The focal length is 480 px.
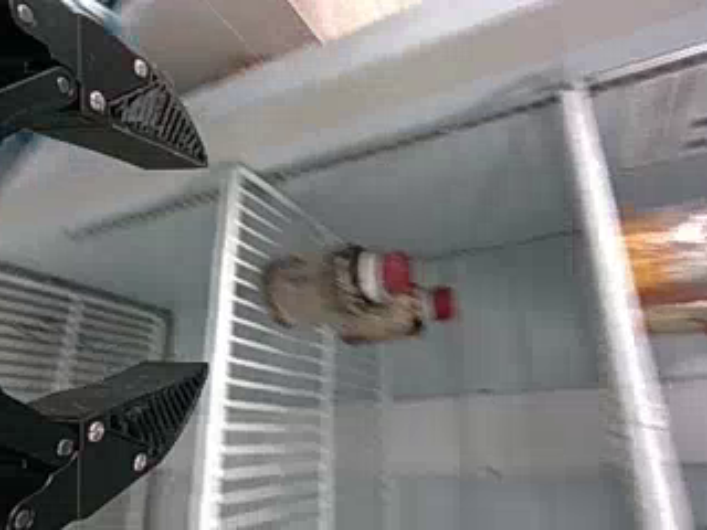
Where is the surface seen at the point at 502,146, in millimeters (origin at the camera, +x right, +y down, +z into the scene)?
(133, -106, 423)

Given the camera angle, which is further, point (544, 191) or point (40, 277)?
point (40, 277)

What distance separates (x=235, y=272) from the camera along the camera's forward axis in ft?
1.380

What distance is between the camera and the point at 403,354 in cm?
67.9

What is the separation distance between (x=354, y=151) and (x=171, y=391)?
0.318 meters

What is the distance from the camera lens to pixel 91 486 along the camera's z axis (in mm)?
121

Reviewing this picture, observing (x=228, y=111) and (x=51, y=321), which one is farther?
(x=51, y=321)

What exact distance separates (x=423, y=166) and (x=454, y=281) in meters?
0.257

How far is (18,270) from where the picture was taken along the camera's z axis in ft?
2.237

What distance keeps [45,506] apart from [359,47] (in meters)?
0.325

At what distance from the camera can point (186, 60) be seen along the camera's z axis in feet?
4.193

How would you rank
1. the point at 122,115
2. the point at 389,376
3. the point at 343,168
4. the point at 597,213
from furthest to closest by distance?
1. the point at 389,376
2. the point at 343,168
3. the point at 597,213
4. the point at 122,115

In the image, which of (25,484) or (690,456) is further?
(690,456)

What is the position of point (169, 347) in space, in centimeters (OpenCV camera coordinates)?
(-34.6, 15.6, 91.1)

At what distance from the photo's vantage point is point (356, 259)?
0.395 m

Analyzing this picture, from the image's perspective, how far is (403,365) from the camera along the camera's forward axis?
67.4cm

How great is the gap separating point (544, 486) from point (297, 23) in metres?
1.137

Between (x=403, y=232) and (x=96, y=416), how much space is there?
0.496 m

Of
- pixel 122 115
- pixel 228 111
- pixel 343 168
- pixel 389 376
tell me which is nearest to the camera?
pixel 122 115

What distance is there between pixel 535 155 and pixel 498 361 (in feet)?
0.955

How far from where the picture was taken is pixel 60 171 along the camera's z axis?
1.569 ft

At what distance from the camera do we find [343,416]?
26.18 inches

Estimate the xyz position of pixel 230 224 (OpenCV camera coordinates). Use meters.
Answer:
(-0.104, -0.035, 0.410)
